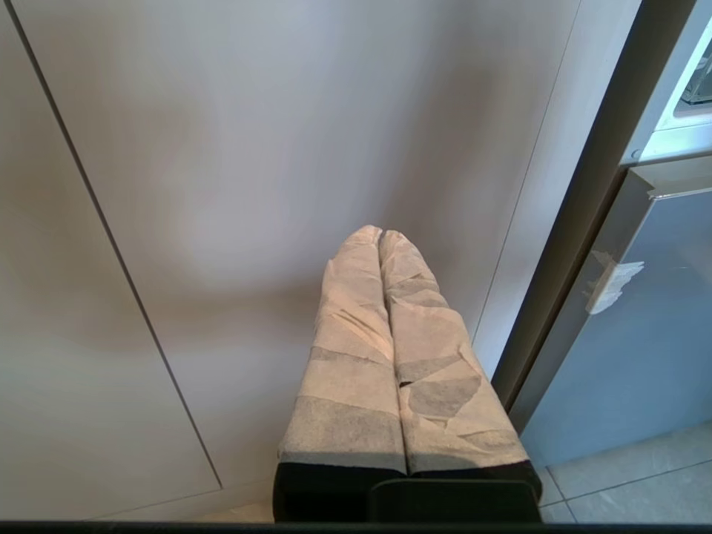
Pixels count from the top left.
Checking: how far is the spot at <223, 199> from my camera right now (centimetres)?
About 46.7 cm
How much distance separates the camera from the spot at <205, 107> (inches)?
About 15.8 in
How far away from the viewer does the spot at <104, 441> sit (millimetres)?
About 691 mm
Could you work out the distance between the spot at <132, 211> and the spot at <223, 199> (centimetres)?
About 8.5 cm
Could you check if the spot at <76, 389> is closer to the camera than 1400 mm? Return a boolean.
True
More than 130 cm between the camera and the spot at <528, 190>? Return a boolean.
False
